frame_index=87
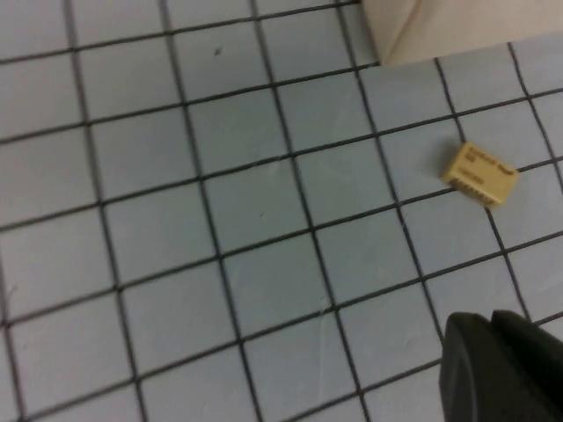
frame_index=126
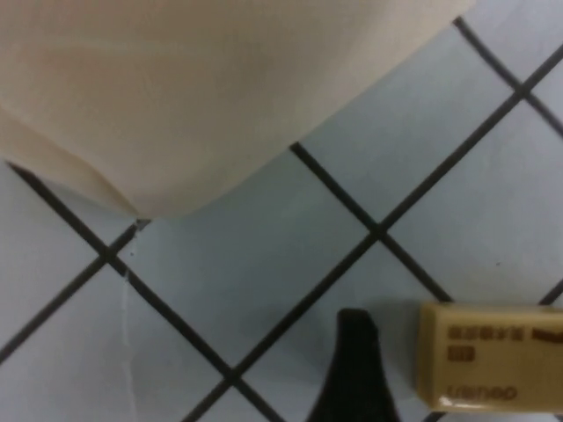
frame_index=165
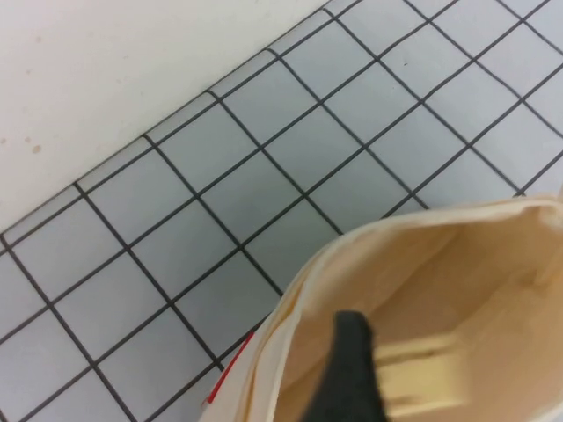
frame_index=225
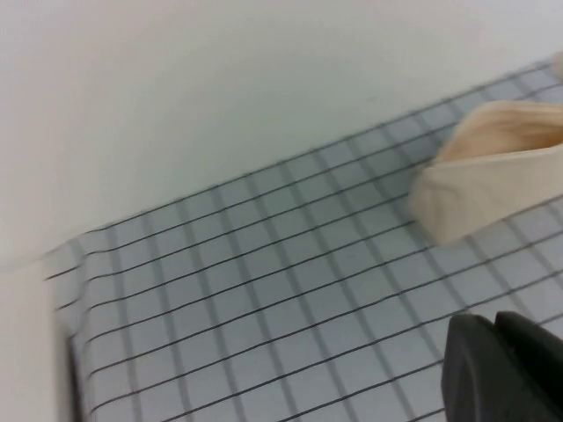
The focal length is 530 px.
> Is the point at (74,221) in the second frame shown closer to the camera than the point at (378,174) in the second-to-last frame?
yes
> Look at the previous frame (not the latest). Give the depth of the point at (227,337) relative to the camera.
around 31.3 centimetres
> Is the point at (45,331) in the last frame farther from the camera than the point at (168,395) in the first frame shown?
yes
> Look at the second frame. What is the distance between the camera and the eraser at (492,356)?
around 13.5 centimetres
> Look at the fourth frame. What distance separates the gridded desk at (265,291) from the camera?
around 59.5 centimetres
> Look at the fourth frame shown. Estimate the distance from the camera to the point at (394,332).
around 53.3 centimetres
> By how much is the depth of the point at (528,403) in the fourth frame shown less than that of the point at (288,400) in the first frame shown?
19.3 centimetres
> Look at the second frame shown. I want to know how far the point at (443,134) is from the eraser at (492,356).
around 6.1 centimetres
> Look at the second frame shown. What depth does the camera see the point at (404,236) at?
around 15.0 centimetres
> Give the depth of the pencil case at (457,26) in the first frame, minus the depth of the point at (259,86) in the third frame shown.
-8.2 centimetres
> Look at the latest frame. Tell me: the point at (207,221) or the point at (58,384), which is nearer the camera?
the point at (58,384)
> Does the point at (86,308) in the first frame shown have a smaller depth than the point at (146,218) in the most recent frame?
yes
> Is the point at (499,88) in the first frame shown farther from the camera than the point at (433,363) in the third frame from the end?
yes
